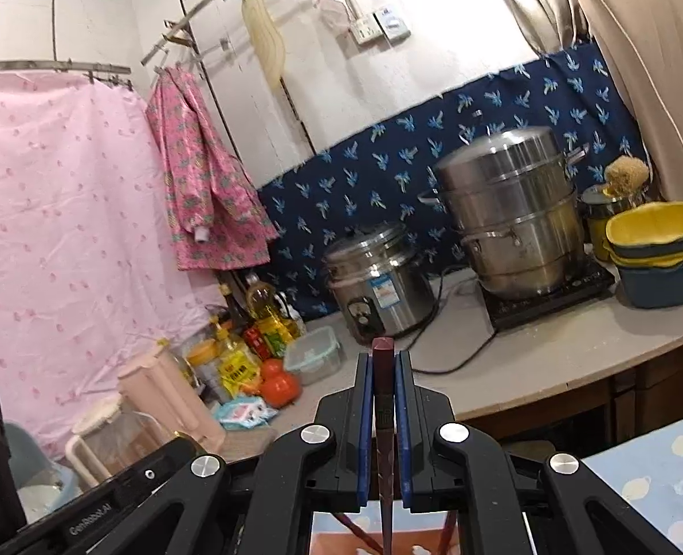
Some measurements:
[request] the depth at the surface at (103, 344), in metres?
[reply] 0.757 metres or so.
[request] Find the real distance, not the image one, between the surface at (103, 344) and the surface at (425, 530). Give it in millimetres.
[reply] Estimated: 860 millimetres.
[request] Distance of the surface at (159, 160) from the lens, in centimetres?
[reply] The camera is 106.7 centimetres from the surface at (159, 160).
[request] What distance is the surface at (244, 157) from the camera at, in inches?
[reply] 48.8 inches, roughly.
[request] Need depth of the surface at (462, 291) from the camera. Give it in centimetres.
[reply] The depth is 95.7 centimetres.
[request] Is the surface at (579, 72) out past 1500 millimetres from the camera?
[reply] No.
